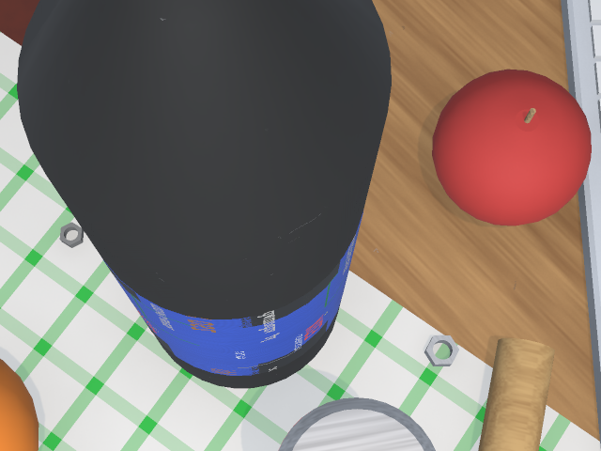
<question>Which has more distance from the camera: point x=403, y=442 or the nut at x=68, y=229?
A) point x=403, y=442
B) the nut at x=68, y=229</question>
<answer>B</answer>
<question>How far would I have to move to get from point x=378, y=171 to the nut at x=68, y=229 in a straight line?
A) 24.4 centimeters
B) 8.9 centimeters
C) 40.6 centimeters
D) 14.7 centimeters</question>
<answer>D</answer>
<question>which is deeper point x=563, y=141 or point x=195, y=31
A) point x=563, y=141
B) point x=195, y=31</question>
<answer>A</answer>
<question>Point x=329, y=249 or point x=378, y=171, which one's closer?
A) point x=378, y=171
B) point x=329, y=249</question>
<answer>B</answer>
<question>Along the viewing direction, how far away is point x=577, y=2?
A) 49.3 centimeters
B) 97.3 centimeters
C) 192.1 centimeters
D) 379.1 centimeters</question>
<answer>A</answer>
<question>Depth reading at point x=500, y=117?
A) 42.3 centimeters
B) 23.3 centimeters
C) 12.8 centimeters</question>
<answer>A</answer>
